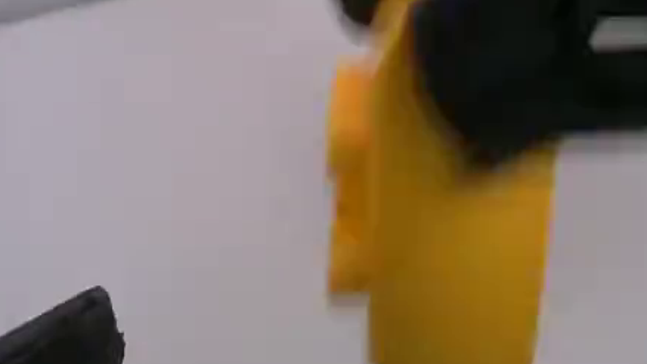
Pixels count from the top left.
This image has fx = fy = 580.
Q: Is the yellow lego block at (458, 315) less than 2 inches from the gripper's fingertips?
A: yes
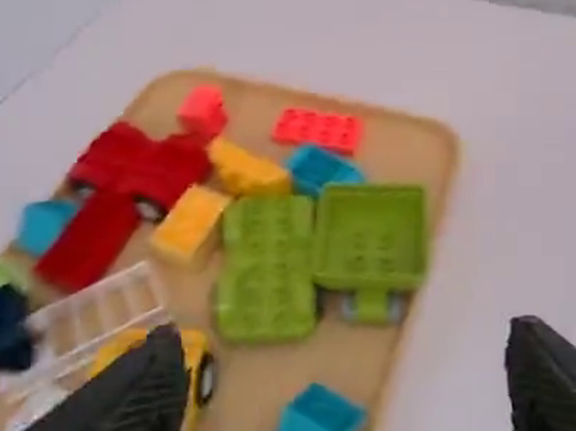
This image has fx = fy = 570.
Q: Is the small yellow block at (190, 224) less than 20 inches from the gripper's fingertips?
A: yes
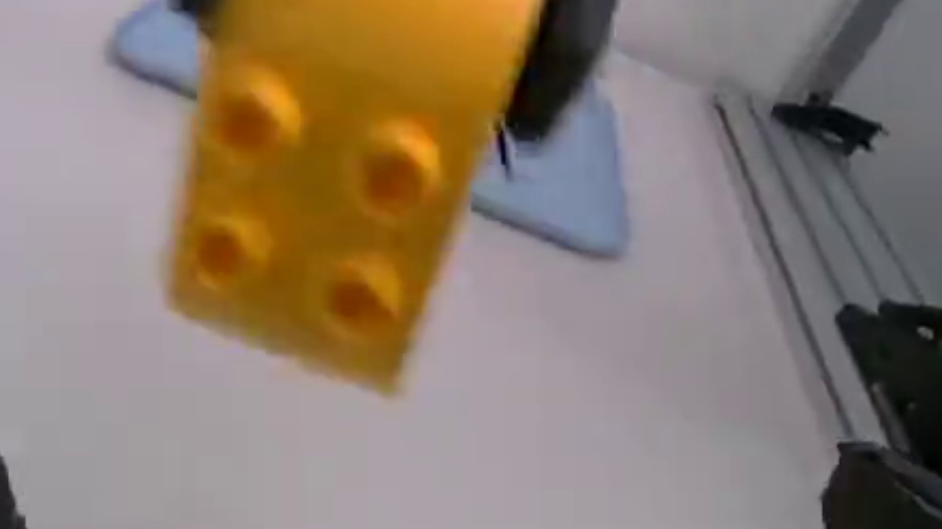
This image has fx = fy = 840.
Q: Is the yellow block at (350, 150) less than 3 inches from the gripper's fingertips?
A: yes
